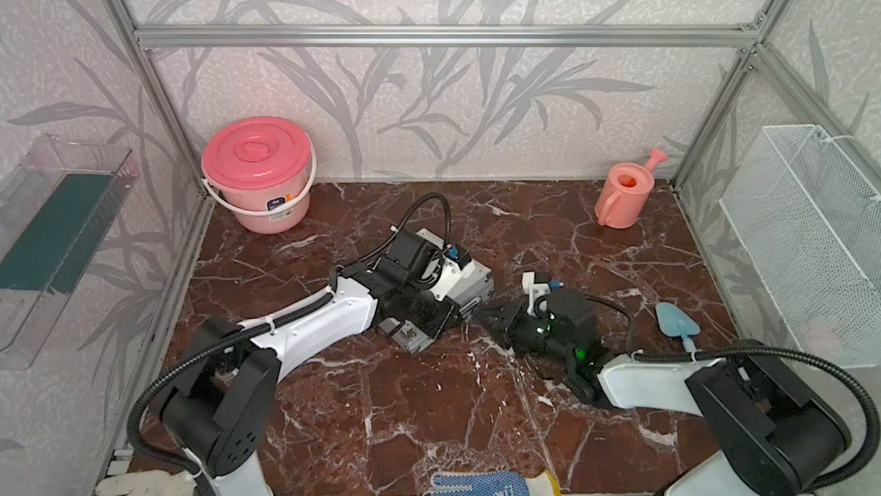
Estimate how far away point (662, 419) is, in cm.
87.6
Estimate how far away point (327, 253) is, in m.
1.101
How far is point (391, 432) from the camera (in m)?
0.857
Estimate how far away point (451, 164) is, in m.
1.243
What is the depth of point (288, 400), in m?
0.892
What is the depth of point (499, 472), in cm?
80.8
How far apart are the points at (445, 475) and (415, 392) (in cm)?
15.0
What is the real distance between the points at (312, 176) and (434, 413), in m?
0.545
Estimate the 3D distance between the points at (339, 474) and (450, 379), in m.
0.245
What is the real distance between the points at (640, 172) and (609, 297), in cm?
28.6
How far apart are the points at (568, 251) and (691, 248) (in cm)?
27.8
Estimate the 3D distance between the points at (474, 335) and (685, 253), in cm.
51.4
